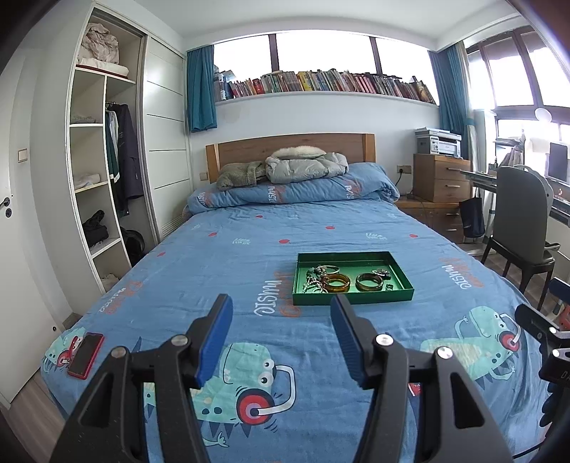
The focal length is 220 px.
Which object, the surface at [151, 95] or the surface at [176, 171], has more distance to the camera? The surface at [176, 171]
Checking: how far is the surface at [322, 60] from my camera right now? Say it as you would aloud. One hundred sixty-eight centimetres
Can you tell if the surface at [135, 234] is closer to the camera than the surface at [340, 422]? No
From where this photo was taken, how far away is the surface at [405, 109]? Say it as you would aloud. One hundred sixty-six centimetres
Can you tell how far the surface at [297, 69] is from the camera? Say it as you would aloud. One hundred seventy-four centimetres
